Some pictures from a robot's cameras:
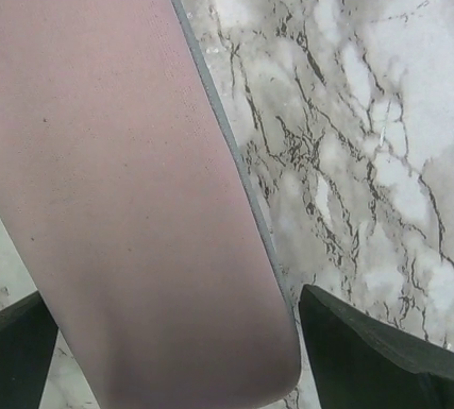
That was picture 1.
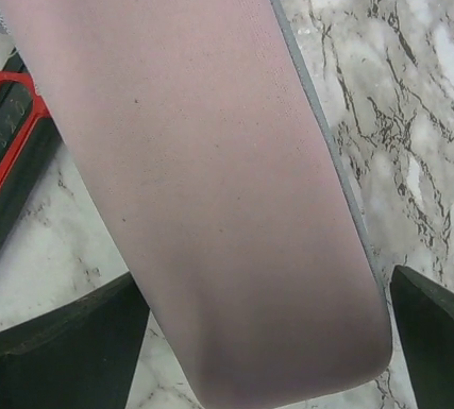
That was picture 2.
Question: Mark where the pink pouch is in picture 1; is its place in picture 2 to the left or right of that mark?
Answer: Right.

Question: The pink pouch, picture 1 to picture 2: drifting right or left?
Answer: Right.

